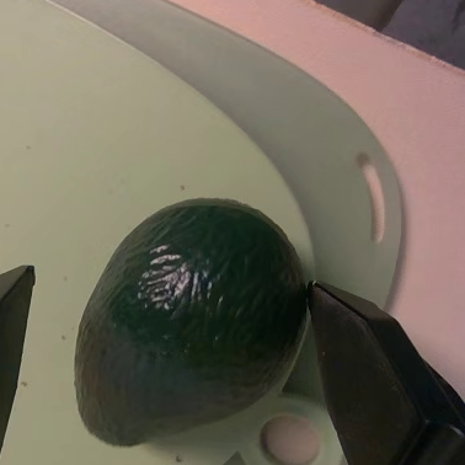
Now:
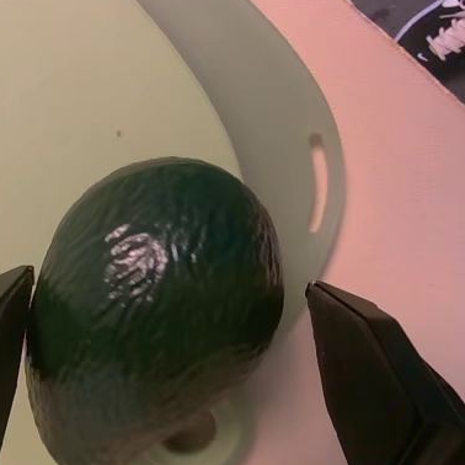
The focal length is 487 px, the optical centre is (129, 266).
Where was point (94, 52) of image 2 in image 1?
[157, 126]
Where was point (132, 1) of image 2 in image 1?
[181, 80]
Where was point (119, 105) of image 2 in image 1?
[184, 164]
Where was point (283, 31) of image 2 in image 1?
[315, 74]
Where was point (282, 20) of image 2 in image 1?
[312, 65]
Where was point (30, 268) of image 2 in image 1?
on the gripper
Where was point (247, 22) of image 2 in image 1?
[282, 74]
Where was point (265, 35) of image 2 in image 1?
[299, 81]
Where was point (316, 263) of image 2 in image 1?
[389, 271]
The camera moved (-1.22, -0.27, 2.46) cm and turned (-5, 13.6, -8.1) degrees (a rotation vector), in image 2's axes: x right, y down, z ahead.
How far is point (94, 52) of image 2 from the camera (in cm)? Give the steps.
Match in image 1: (157, 126)
Lens distortion: small
With the camera's turn undone = (157, 126) rotated by (5, -13.6, 8.1) degrees = (63, 74)
Disparity in x = 63 − 94 = -31 px
Pixels from centre = 63 − 129 = -66 px
Depth = (focal length × move right − pixels from centre × move ahead) ÷ disparity = (487 × (-1.22) − (-66) × 2.46) ÷ (-31) = (-594.14 − (-162.36)) ÷ (-31) = -431.78 ÷ (-31) = 13.9 cm
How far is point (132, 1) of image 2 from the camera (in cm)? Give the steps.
Match in image 1: (181, 80)
Lens distortion: small
With the camera's turn undone = (181, 80) rotated by (5, -13.6, 8.1) degrees = (95, 32)
Disparity in x = 95 − 132 = -37 px
Pixels from centre = 95 − 129 = -34 px
Depth = (focal length × move right − pixels from centre × move ahead) ÷ disparity = (487 × (-1.22) − (-34) × 2.46) ÷ (-37) = (-594.14 − (-83.64)) ÷ (-37) = -510.5 ÷ (-37) = 13.8 cm
